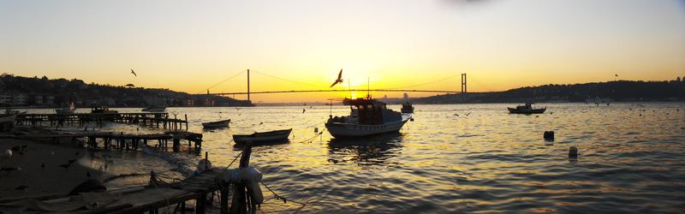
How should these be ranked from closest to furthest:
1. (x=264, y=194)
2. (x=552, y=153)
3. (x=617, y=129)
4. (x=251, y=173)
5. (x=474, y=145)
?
(x=251, y=173) → (x=264, y=194) → (x=552, y=153) → (x=474, y=145) → (x=617, y=129)

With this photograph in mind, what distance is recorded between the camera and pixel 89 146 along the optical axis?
92.1ft

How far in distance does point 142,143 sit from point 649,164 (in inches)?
1285

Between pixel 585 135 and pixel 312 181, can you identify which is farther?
pixel 585 135

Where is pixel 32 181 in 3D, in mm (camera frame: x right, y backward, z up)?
(-10852, -15258, -2589)

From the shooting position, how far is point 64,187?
1475 cm

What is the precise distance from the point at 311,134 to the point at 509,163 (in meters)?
27.1

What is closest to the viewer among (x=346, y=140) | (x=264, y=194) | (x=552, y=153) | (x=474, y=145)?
(x=264, y=194)

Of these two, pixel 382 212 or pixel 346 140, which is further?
pixel 346 140

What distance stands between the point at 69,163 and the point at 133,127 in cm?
4031

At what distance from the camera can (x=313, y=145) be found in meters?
33.2

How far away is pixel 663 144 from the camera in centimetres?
2873

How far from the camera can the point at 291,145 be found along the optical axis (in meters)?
33.3

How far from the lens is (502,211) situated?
12.0 m

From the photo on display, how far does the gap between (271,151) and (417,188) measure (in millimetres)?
15464

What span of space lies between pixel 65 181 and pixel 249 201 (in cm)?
806

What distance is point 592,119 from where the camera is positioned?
68.4 m

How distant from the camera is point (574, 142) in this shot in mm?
31203

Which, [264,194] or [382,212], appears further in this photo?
[264,194]

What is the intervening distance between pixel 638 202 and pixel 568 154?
1109cm

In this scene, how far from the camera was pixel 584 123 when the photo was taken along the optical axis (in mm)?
56469

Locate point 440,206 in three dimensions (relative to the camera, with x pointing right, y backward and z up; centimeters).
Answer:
(286, -1275, -291)

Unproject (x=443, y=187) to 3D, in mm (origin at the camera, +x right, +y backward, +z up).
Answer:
(3586, -15555, -2853)
